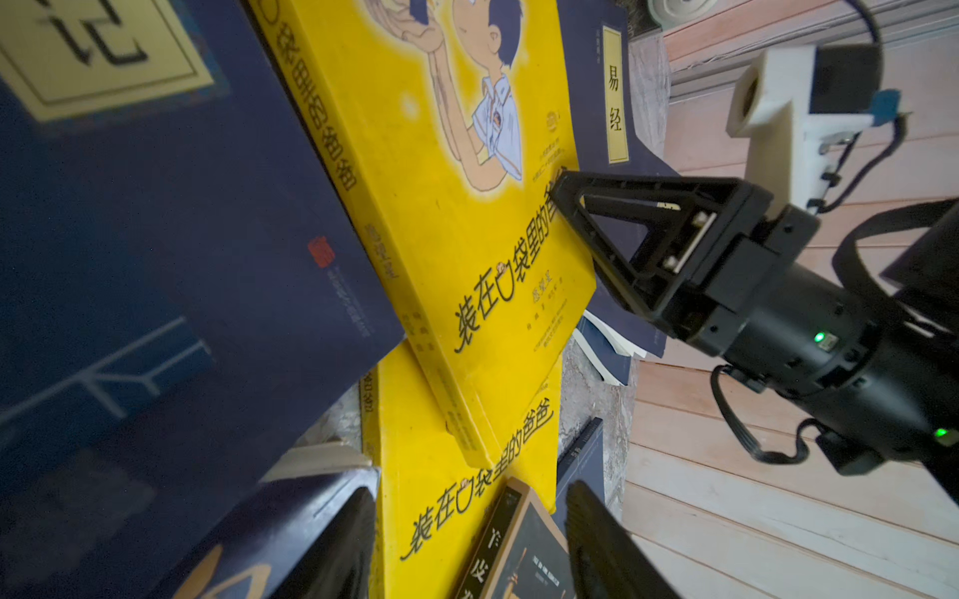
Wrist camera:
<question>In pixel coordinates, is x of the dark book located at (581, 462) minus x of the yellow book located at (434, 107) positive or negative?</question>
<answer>positive</answer>
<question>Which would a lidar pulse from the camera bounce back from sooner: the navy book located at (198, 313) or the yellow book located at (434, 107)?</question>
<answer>the navy book</answer>
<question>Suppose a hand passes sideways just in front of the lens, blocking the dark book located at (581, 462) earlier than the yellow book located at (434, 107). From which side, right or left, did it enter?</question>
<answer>right</answer>
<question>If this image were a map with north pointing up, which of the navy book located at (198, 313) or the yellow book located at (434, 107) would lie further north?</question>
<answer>the yellow book</answer>
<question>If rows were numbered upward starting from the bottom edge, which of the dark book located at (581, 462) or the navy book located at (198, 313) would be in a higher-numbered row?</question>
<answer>the navy book</answer>
